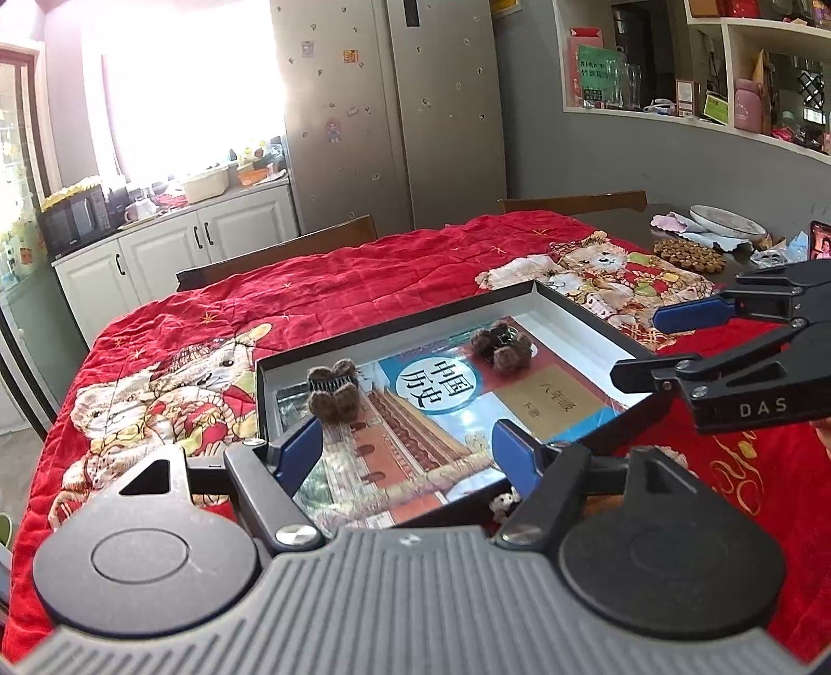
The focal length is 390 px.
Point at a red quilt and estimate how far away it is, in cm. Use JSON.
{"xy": [186, 343], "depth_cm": 46.9}
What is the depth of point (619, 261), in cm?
54.4
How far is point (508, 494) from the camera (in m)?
0.213
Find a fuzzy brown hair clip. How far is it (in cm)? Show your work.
Position in the image: (506, 348)
Endpoints: (484, 328), (527, 367)
Size in pixels = sqrt((527 - 484)^2 + (367 - 328)^2) = 58 px
Physical size: about 5.4 cm
Distance = focal length * physical size / size in pixels = 390 * 5.4 / 58 = 36.3 cm
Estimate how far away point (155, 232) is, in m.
1.499
